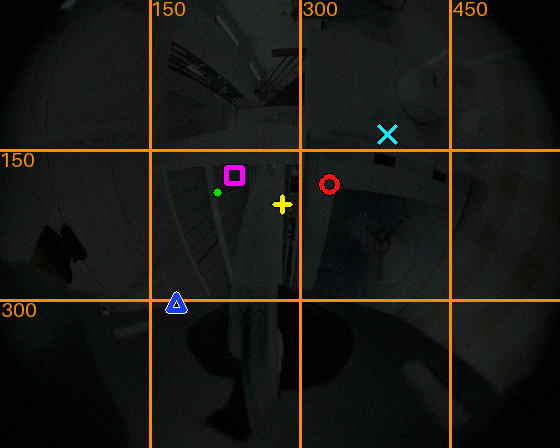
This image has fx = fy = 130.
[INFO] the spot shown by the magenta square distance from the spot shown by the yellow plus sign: 23 inches
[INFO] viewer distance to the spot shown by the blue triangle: 75 inches
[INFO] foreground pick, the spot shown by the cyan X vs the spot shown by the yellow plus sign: the spot shown by the cyan X
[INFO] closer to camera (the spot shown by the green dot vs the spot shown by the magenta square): the spot shown by the green dot
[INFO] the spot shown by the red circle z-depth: 5 inches
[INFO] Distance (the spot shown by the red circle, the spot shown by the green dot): 32 inches
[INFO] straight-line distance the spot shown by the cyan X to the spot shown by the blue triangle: 123 inches
